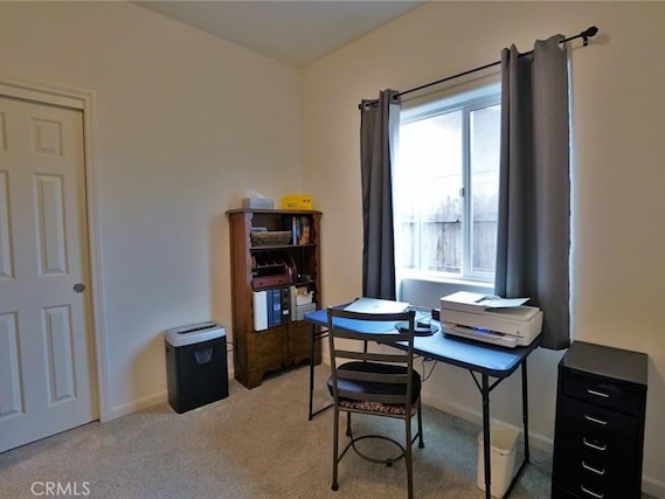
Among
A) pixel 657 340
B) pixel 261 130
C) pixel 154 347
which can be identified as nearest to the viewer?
pixel 657 340

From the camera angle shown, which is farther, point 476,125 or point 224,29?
point 224,29

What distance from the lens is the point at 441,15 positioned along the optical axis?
7.90 ft

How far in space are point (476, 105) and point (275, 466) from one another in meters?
2.54

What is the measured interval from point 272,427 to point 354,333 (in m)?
1.09

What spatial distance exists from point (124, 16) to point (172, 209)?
1339 mm

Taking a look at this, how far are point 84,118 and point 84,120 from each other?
1cm

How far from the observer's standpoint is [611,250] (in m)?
1.80

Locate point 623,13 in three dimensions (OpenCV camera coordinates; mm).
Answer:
(1397, -1134, 1708)

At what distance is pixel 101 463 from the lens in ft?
6.62

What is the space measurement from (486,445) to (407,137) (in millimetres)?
2130

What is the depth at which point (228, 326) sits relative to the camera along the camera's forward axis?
3105 millimetres

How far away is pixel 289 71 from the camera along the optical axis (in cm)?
345

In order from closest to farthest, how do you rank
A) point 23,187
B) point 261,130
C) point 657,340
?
point 657,340
point 23,187
point 261,130

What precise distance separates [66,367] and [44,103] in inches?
66.3

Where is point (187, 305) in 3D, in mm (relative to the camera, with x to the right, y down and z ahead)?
(-1161, 449, 2855)

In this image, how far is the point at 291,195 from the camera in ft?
11.1

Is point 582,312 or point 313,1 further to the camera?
point 313,1

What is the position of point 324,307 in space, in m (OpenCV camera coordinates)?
(-0.08, 0.56, 3.40)

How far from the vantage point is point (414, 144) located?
109 inches

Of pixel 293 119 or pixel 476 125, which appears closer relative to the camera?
pixel 476 125

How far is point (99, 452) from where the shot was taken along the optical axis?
6.93ft

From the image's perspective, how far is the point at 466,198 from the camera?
7.97ft
